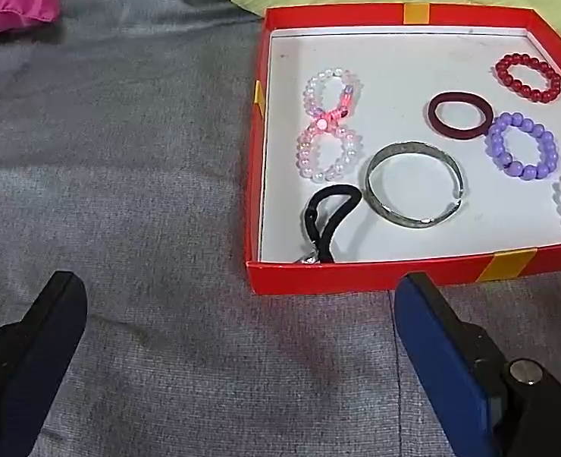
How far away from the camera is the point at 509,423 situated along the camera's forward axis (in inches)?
2.81

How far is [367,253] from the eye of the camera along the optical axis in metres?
0.256

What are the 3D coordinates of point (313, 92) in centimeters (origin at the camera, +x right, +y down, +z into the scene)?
(2.6, -10.0, 33.6)

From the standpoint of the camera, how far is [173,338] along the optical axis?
0.229 m

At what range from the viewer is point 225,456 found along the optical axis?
7.53 inches

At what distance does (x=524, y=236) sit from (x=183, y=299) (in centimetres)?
19.8

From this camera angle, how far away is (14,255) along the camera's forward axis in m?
0.264

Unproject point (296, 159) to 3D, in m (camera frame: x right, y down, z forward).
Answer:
(0.010, -0.046, 0.305)

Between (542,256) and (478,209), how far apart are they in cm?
5.6

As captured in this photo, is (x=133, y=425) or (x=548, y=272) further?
(x=548, y=272)

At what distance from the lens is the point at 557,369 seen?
0.201 m

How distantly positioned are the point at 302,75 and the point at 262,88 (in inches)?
2.06

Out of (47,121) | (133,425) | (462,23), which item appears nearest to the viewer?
(133,425)

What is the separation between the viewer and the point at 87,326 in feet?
0.760

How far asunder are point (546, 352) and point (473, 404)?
0.558ft

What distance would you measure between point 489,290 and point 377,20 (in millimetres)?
271

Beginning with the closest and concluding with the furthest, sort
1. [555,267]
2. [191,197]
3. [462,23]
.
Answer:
[555,267] < [191,197] < [462,23]

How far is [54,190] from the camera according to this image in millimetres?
298

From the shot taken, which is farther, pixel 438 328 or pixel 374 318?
pixel 374 318

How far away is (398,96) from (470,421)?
0.297 meters

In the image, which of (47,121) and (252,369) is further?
(47,121)

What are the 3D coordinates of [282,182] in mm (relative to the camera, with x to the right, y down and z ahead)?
(1, -29, 294)

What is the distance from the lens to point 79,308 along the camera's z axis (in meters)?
0.108
